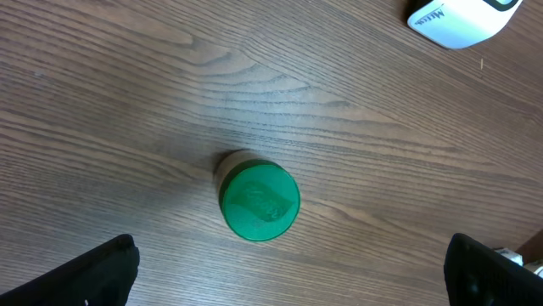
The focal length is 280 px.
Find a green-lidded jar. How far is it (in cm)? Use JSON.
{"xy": [259, 192], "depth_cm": 22.2}
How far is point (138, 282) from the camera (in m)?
0.29
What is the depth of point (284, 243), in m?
0.33
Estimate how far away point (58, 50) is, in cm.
24.3
